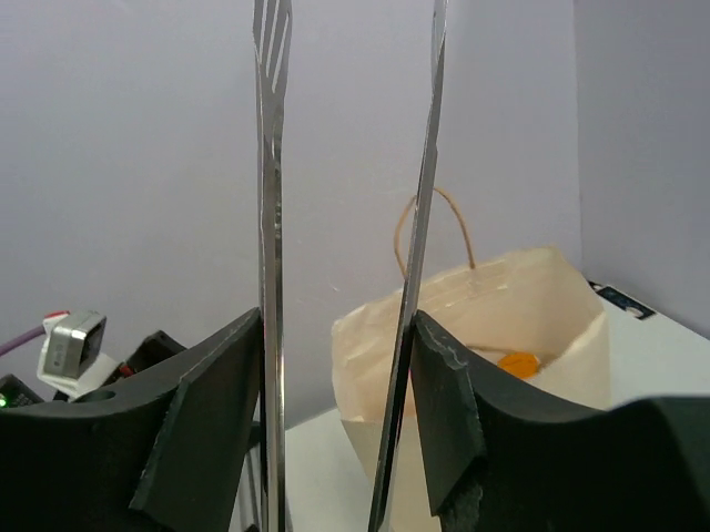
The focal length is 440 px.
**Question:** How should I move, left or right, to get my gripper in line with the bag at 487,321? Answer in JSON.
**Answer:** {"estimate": "right"}

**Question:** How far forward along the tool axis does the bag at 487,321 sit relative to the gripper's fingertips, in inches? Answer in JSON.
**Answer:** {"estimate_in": 7.9}

